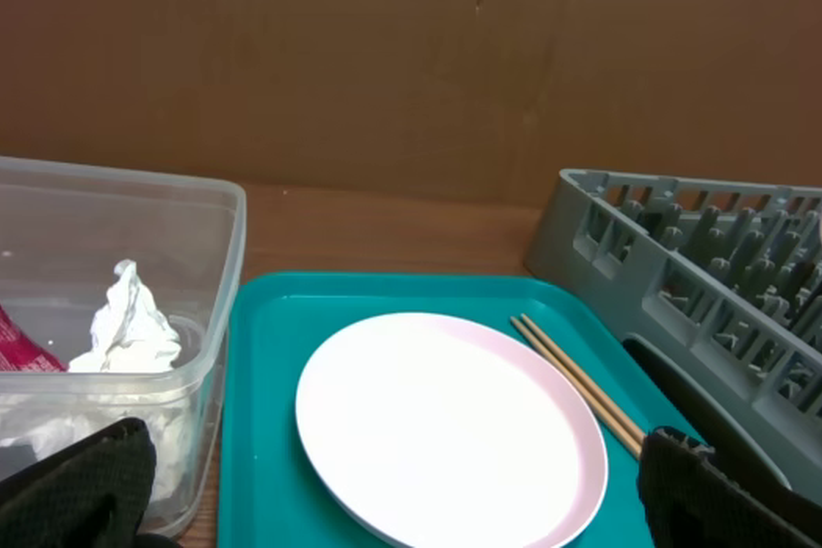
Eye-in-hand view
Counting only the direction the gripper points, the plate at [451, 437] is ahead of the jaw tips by 16.3 centimetres.
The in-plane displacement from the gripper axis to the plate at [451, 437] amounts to 3.3 centimetres to the right and 15.8 centimetres down.
